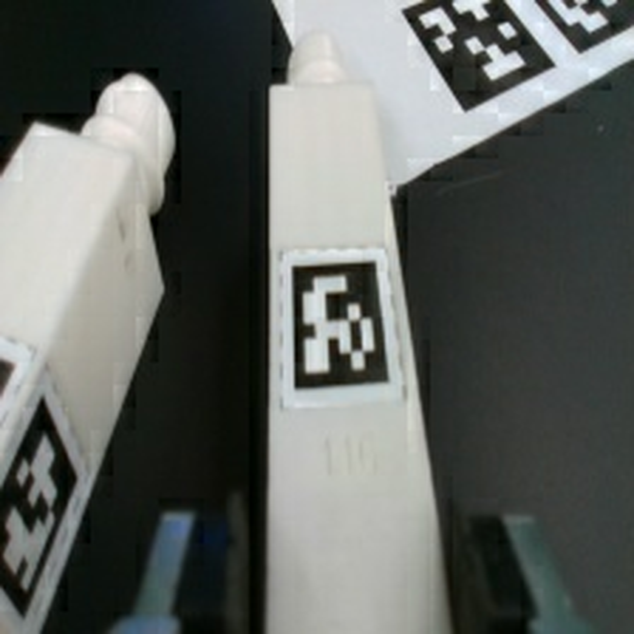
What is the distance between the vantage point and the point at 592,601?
0.343ft

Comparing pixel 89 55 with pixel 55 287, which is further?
pixel 89 55

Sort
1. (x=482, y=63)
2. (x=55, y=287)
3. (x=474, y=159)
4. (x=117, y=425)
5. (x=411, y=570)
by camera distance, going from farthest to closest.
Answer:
1. (x=482, y=63)
2. (x=474, y=159)
3. (x=117, y=425)
4. (x=55, y=287)
5. (x=411, y=570)

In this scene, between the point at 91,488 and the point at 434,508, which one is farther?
the point at 91,488

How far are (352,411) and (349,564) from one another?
0.017 metres

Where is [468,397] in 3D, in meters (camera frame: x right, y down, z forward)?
(0.041, 0.013, 0.125)

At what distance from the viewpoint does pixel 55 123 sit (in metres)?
0.171

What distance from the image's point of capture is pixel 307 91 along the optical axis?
0.127 m

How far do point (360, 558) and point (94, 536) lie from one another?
7.0 centimetres

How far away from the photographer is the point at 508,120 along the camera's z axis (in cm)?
17.4

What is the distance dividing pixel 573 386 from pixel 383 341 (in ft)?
0.222

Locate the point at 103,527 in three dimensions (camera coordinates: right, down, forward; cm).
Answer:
(-5.3, 3.0, 11.0)

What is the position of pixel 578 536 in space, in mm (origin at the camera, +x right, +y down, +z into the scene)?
(63, 31, 110)

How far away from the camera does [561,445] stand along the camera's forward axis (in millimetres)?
120

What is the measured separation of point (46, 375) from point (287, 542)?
0.056 m

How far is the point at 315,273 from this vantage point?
10.1 centimetres

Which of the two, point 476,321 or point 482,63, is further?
point 482,63

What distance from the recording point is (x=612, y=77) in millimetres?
186

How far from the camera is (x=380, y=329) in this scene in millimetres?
95

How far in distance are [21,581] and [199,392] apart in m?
0.047

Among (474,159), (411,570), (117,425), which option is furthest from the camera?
(474,159)

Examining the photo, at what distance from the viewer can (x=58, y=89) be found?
17.9 cm

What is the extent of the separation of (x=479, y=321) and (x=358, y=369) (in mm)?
61
